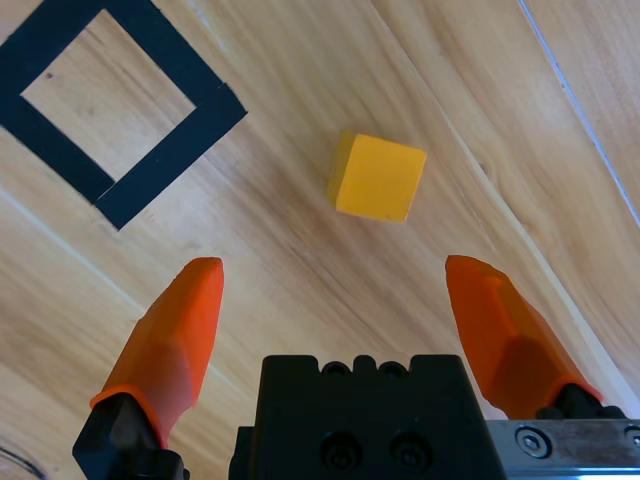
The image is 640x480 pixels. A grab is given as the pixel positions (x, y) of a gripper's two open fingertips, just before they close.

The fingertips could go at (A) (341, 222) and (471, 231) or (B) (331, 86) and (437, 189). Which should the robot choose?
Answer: B

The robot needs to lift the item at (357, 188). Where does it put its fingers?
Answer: [[294, 166], [433, 181]]

